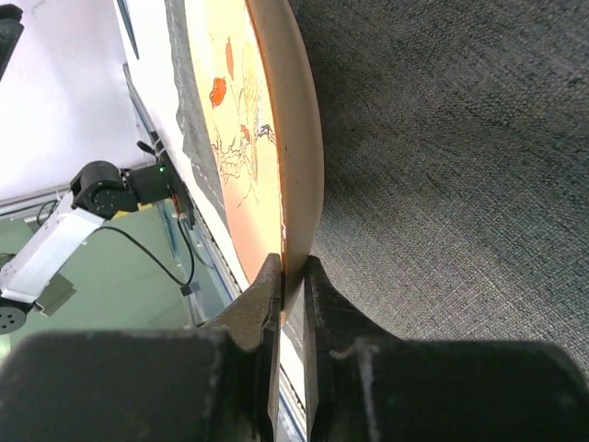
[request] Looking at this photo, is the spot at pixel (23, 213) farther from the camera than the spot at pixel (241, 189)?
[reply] yep
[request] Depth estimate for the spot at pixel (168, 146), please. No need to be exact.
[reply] Close to 59 centimeters.
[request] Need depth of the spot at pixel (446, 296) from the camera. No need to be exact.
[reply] Approximately 15 centimeters.
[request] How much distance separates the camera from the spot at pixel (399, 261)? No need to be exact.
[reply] Roughly 16 centimeters from the viewpoint.
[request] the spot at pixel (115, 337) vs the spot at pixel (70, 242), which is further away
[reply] The spot at pixel (70, 242), by depth.
